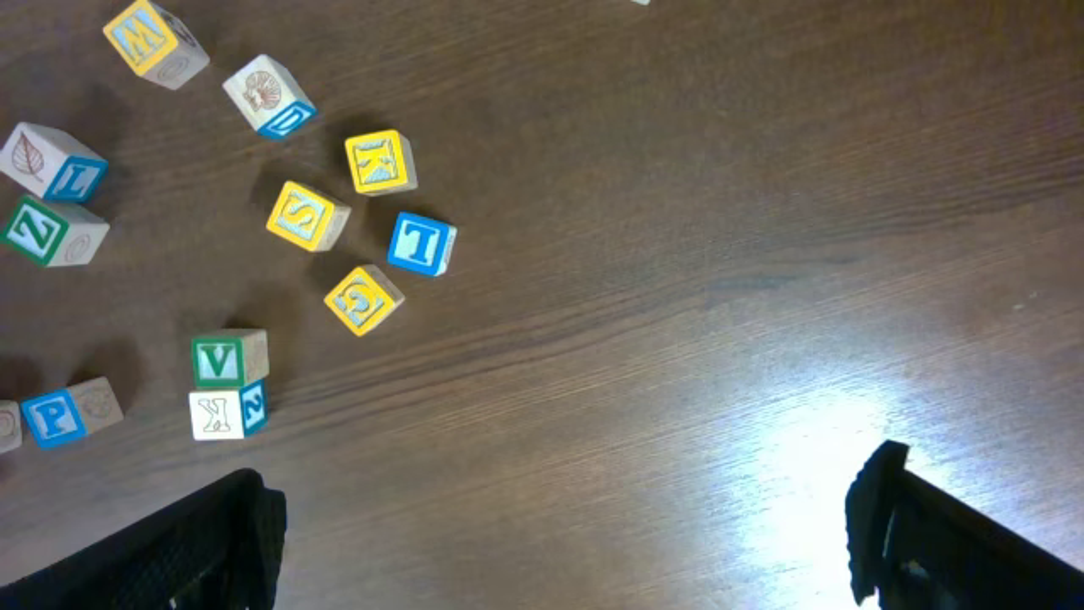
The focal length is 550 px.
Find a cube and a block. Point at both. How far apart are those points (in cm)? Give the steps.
Cube: at (366, 297), depth ≈ 31.7 cm
Block: at (276, 107), depth ≈ 30.3 cm
Gap across the image ≈ 11.5 cm
Depth gap = 31.7 − 30.3 = 1.4 cm
Distance = √(gap across the image² + depth gap²) = √(11.5² + 1.4²) = 11.6 cm
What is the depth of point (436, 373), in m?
0.35
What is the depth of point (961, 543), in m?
0.07
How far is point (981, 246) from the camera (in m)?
0.35
